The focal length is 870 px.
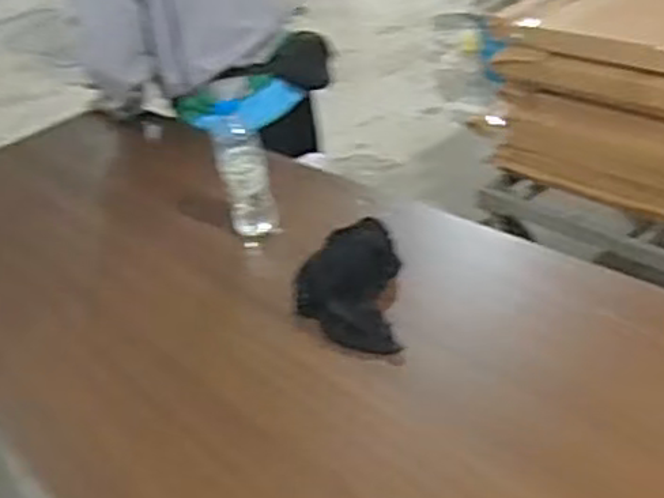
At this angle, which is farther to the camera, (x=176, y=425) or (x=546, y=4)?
(x=546, y=4)

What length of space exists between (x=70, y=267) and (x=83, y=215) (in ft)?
0.43

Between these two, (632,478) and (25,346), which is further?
(25,346)

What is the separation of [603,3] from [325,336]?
192.5cm

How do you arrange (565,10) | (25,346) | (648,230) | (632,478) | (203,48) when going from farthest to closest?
(565,10) > (648,230) > (203,48) > (25,346) > (632,478)

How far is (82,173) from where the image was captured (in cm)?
180.4

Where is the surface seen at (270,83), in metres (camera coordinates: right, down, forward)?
(-0.133, -0.356, 1.861)

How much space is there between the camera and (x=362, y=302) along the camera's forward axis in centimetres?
111.1

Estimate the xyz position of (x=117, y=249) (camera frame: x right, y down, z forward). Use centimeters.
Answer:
(-34.2, 0.1, 137.6)

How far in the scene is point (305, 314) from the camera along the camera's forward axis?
45.88 inches

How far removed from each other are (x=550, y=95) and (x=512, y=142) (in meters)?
0.16

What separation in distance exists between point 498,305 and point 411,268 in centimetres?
16.9

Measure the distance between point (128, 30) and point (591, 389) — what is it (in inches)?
47.03

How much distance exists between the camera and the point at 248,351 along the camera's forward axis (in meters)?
1.12

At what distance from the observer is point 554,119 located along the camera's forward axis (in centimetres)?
233.4

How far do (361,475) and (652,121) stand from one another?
1.62 metres

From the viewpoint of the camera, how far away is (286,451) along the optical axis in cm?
93.7

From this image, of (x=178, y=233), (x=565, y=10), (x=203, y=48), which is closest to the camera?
(x=178, y=233)

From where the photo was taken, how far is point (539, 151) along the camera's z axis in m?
2.42

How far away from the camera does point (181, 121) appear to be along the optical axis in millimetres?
1904

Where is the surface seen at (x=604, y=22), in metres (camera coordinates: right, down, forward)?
(0.819, -0.680, 2.620)

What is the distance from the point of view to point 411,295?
117.9 cm

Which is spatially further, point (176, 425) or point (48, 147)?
point (48, 147)
